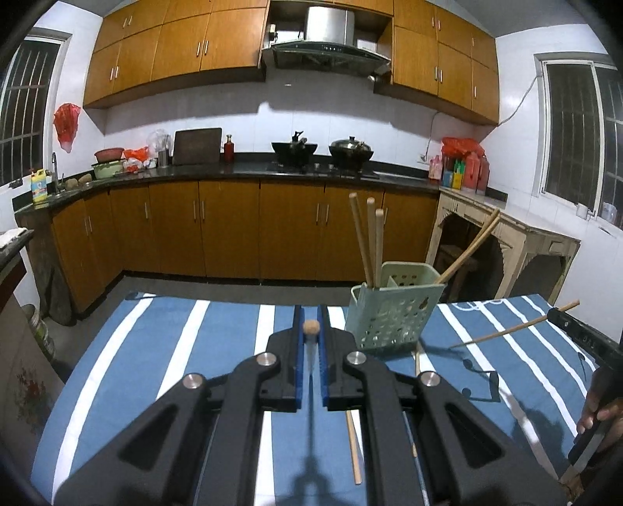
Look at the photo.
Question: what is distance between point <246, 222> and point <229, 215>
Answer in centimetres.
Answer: 12

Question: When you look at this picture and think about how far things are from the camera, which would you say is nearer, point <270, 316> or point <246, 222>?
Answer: point <270, 316>

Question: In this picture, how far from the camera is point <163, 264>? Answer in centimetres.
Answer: 152

